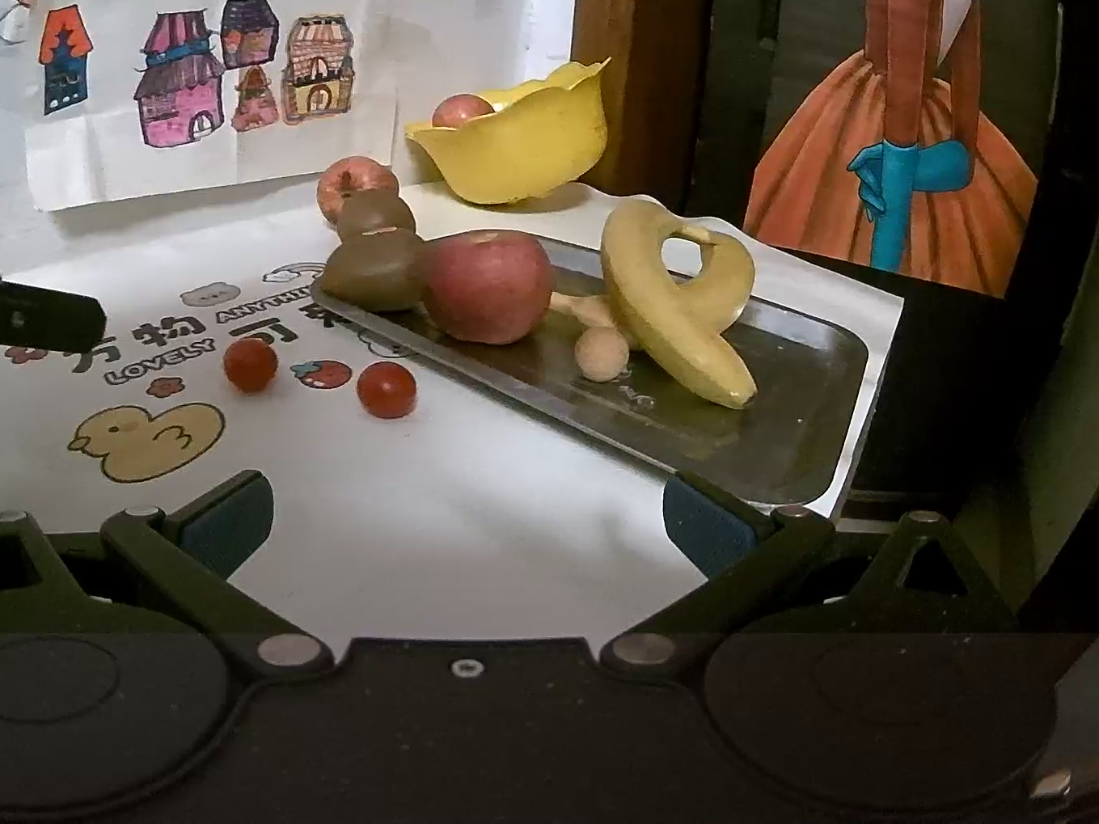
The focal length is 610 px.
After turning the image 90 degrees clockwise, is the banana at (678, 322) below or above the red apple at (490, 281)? Below
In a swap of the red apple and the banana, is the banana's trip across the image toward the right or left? Left
